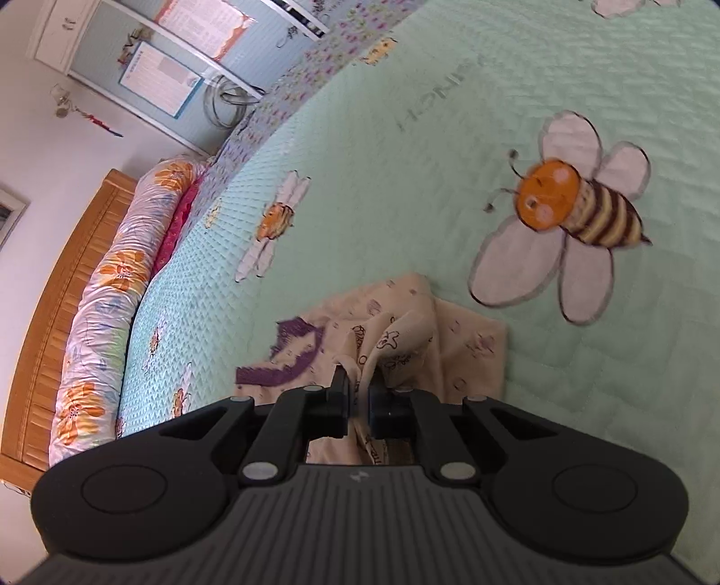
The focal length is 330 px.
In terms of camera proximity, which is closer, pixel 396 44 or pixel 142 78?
pixel 396 44

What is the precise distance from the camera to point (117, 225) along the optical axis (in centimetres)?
142.5

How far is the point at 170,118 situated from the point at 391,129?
253.5cm

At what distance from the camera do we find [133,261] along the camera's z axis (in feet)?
3.425

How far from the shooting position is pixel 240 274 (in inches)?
18.38

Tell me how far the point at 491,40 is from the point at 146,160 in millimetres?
2399

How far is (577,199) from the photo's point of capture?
0.510 feet

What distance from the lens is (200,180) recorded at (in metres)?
1.391

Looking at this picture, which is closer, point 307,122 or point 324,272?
point 324,272

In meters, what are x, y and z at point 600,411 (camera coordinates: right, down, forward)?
(0.102, 0.050, 0.111)

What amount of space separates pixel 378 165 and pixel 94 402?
1.022m

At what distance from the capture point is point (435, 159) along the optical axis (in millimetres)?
261

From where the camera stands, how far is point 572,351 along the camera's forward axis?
0.132 m

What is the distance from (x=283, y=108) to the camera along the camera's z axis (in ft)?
2.755

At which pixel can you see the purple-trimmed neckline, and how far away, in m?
(288, 349), 0.268 m

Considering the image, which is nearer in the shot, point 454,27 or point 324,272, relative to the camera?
point 324,272

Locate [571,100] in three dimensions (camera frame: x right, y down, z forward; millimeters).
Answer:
(152, -141, 178)

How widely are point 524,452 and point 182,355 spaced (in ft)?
2.022
